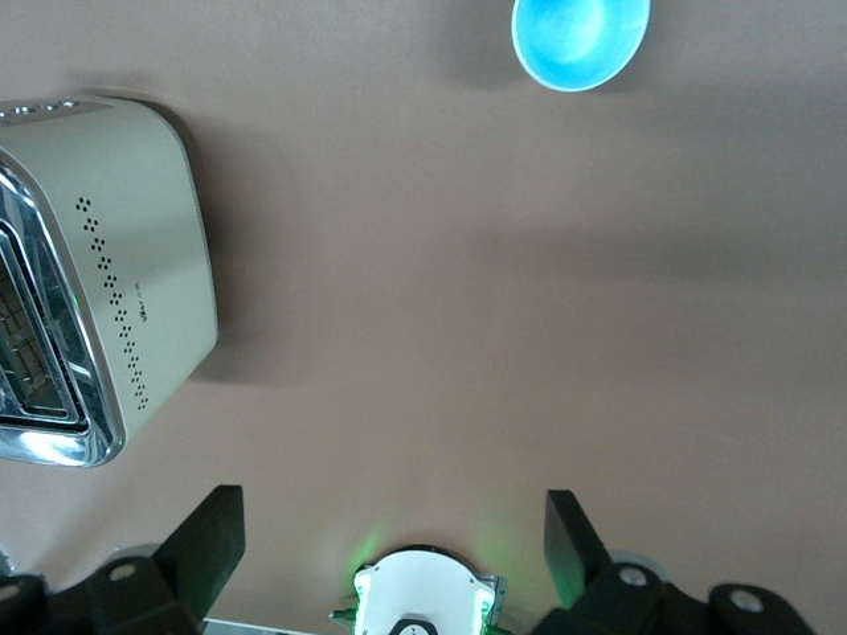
In the camera view, which horizontal direction from the gripper is the bright blue cup located at (575,45) in? right
which way would the white appliance located at (107,296) have to go, left or right, to be in the middle of the frame horizontally? right
moving the gripper 240 mm forward: do the fingertips end up past the white appliance located at (107,296)? (Y/N) Y
The direction from the white appliance located at (107,296) to the bright blue cup located at (575,45) in the image: down or up? up
Would the gripper's fingertips be past the bright blue cup located at (575,45) after a 100 mm push forward? (Y/N) N
